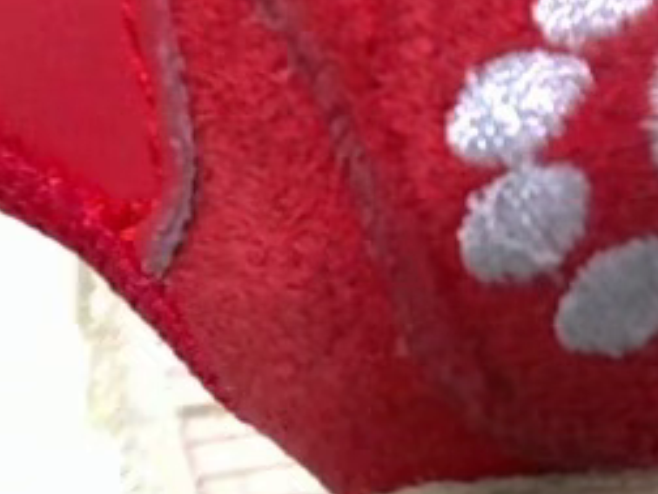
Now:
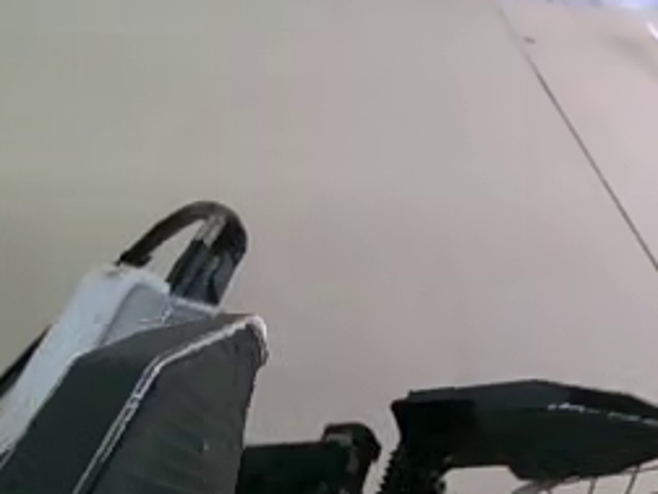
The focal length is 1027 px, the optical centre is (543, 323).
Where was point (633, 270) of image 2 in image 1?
hidden
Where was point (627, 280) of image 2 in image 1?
hidden
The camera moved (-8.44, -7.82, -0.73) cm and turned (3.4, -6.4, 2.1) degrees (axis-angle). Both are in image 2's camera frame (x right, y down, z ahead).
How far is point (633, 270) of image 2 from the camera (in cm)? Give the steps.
In image 1: hidden, so can't triangulate
Depth ≈ 53.9 cm
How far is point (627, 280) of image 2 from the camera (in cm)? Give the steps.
In image 1: hidden, so can't triangulate
Depth ≈ 53.1 cm
